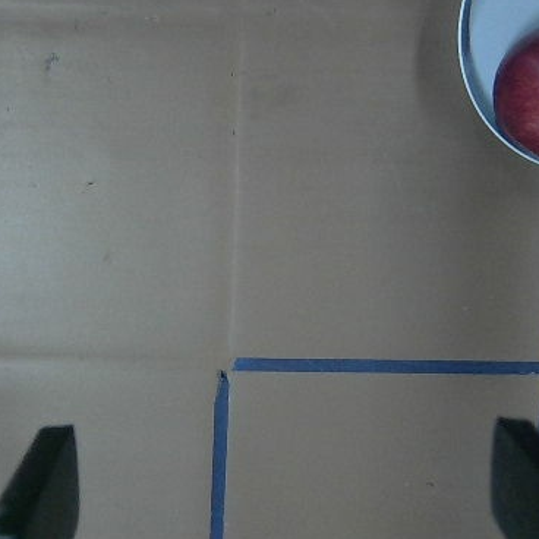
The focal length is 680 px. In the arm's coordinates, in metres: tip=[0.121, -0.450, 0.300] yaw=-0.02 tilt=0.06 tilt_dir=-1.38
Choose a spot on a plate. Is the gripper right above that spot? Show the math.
Plate: at (506, 3)
Spot straight below the gripper: (244, 213)
Gap right in the image ≈ 0.166 m
Gap up in the image ≈ 0.135 m
Image right, in the arm's axes = (cos(yaw), sin(yaw)) = (cos(-0.02), sin(-0.02)) = (1.000, -0.020)
Image up, in the arm's axes = (-sin(yaw), cos(yaw)) = (0.020, 1.000)
Move = gap right × image right + gap up × image up = 0.166 × (1.000, -0.020) + 0.135 × (0.020, 1.000) = (0.169, 0.132) m
Goal = tip + move = (0.121, -0.450) + (0.169, 0.132) = (0.290, -0.318) m
Distance to move = √(0.169² + 0.132²) = 0.214 m
Lined up (within 0.02 m)? 0.214 ≥ 0.02, so no
